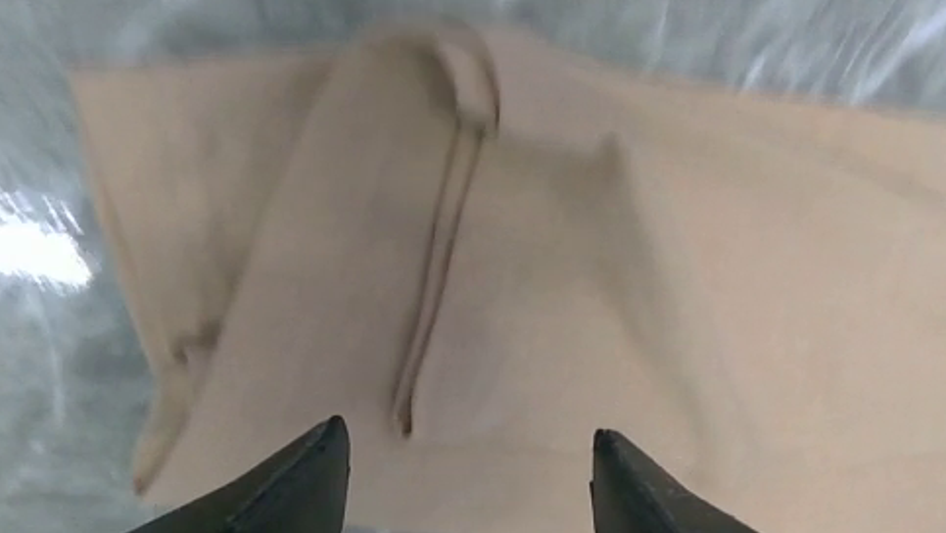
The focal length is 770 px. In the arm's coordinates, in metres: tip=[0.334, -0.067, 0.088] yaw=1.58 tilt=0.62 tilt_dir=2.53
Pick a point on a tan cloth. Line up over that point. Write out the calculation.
Tan cloth: at (490, 245)
Where the gripper would land: (373, 316)
Offset right in the image ≈ 0.034 m
Offset up in the image ≈ 0.018 m
Image right, in the arm's axes = (cos(yaw), sin(yaw)) = (cos(1.58), sin(1.58)) = (-0.009, 1.000)
Image up, in the arm's axes = (-sin(yaw), cos(yaw)) = (-1.000, -0.009)
Move = offset right × image right + offset up × image up = 0.034 × (-0.009, 1.000) + 0.018 × (-1.000, -0.009) = (-0.018, 0.034) m
Goal = tip + move = (0.334, -0.067) + (-0.018, 0.034) = (0.316, -0.033) m
Length of the move = √((-0.018)² + 0.034²) = 0.038 m
Lined up to begin with (within 0.02 m)? 0.038 ≥ 0.02, so no
